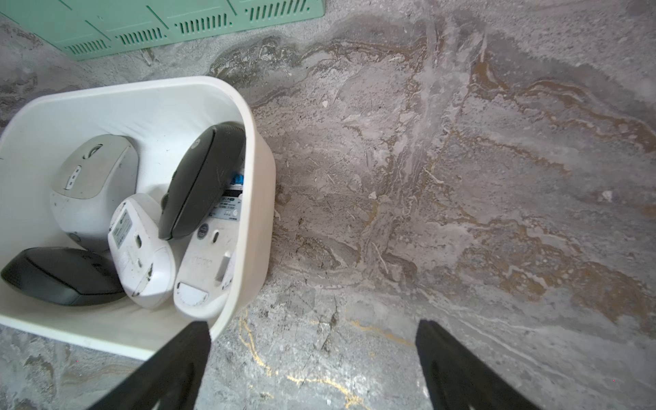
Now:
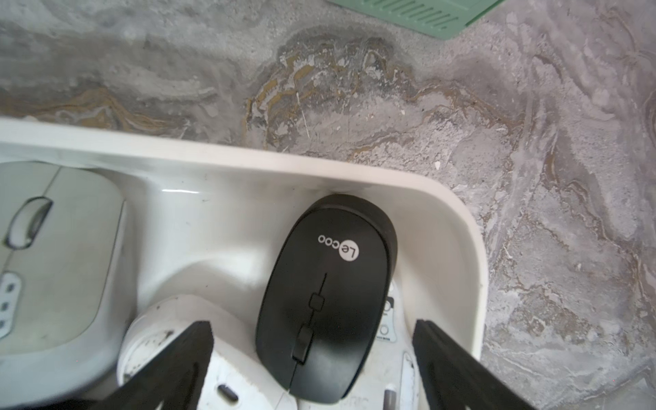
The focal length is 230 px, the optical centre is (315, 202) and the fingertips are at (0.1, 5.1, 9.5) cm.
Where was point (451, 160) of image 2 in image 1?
[338, 97]
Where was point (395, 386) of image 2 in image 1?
[230, 253]
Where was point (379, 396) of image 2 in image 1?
[219, 260]
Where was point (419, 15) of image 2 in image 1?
[285, 10]
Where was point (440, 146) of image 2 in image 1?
[326, 89]
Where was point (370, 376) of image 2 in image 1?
[217, 245]
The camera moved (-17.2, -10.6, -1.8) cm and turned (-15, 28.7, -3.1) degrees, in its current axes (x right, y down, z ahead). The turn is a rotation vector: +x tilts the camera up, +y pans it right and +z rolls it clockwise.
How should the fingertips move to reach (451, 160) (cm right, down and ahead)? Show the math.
Same point in image 1: (338, 97)
Lens distortion: small
Corrected for the turn = (338, 97) rotated by (15, -28.7, 3.1) degrees = (219, -4)
Shift in x = 219 - 451 = -232 px
Pixels from centre = 219 - 315 = -96 px
Depth = (focal length * move right - pixels from centre * move ahead) / shift = (230 * (-17.2) - (-96) * (-1.8)) / (-232) = (-3956 - 172.8) / (-232) = -4128.8 / (-232) = 17.8 cm
Right of the camera ≈ 10.6 cm
Down from the camera ≈ -3.0 cm
Offset = (right, down, depth) - fingertips = (10.6, -3.0, 17.8) - (0.1, 5.1, 9.5) = (10.5, -8.1, 8.3) cm
Would the fingertips close on that exact spot? no
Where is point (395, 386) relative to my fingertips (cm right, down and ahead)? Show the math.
Same point in image 1: (230, 253)
Lens distortion: small
Corrected for the turn = (230, 253) rotated by (15, -28.7, 3.1) degrees = (54, 188)
Shift in x = 54 - 395 = -341 px
Pixels from centre = 54 - 315 = -261 px
Depth = (focal length * move right - pixels from centre * move ahead) / shift = (230 * (-17.2) - (-261) * (-1.8)) / (-341) = (-3956 - 469.8) / (-341) = -4425.8 / (-341) = 13.0 cm
Right of the camera ≈ 4.6 cm
Down from the camera ≈ 9.8 cm
Offset = (right, down, depth) - fingertips = (4.6, 9.8, 13.0) - (0.1, 5.1, 9.5) = (4.5, 4.7, 3.5) cm
Would the fingertips close on that exact spot? no
